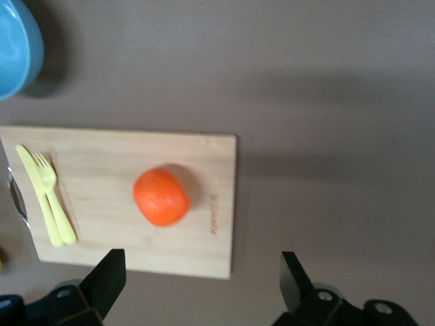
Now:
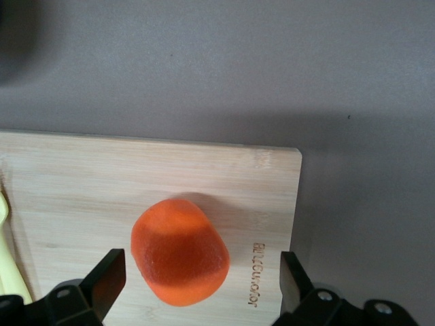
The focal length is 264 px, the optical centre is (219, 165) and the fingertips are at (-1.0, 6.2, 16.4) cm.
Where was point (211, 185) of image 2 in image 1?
[180, 158]
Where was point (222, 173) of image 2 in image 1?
[187, 151]
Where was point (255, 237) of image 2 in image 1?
[211, 191]
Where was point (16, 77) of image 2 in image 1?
[56, 92]
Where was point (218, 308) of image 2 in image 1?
[192, 236]
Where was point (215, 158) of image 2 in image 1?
[182, 142]
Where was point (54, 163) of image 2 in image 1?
[83, 147]
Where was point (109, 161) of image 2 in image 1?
[117, 145]
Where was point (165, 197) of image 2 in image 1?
[152, 166]
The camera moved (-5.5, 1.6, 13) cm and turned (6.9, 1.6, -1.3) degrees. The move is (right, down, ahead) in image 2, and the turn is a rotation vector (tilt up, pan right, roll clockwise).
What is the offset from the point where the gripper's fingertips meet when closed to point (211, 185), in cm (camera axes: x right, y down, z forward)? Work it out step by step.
Same point in image 1: (180, 158)
Lens distortion: small
With the camera's turn undone = (180, 158) rotated by (-6.9, -1.6, 1.3) degrees = (172, 189)
Shift in x = 172 - 211 = -39 px
Pixels from centre = 172 - 219 = -47 px
Depth = (focal length * move right - pixels from centre * move ahead) / shift = (264 * (-5.5) - (-47) * 13) / (-39) = (-1452 - (-611)) / (-39) = -841 / (-39) = 21.6 cm
Right of the camera = (x - centre x) * depth / focal length = (211 - 219) * 21.6 / 264 = -0.7 cm
Down from the camera = (y - centre y) * depth / focal length = (185 - 165) * 21.6 / 264 = 1.6 cm
Offset = (right, down, depth) - fingertips = (-0.7, 1.6, 21.6) - (-1.0, 6.2, 16.4) = (0.3, -4.6, 5.2) cm
Would closing now pinch that exact spot? no
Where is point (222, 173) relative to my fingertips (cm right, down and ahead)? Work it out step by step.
Same point in image 1: (187, 151)
Lens distortion: small
With the camera's turn undone = (187, 151) rotated by (-6.9, -1.6, 1.3) degrees = (179, 182)
Shift in x = 179 - 222 = -43 px
Pixels from centre = 179 - 219 = -40 px
Depth = (focal length * move right - pixels from centre * move ahead) / shift = (264 * (-5.5) - (-40) * 13) / (-43) = (-1452 - (-520)) / (-43) = -932 / (-43) = 21.7 cm
Right of the camera = (x - centre x) * depth / focal length = (222 - 219) * 21.7 / 264 = 0.2 cm
Down from the camera = (y - centre y) * depth / focal length = (173 - 165) * 21.7 / 264 = 0.7 cm
Offset = (right, down, depth) - fingertips = (0.2, 0.7, 21.7) - (-1.0, 6.2, 16.4) = (1.2, -5.5, 5.3) cm
Would closing now pinch that exact spot? no
